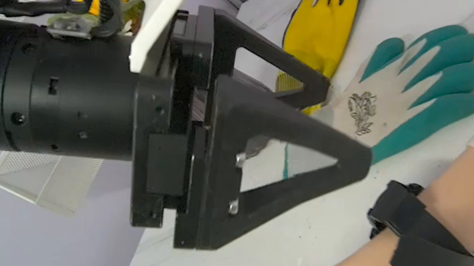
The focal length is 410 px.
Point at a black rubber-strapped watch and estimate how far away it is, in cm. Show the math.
Pixel: (431, 259)
Opposite edges: (391, 265), (442, 225)
Size in pixels = sqrt((442 - 391)^2 + (265 - 225)^2) = 65 px
Real size: about 4.1 cm
Depth = focal length * real size / size in pixels = 410 * 4.1 / 65 = 25.9 cm
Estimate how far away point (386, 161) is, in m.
0.380
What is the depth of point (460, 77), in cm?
34.1
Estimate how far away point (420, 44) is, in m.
0.386
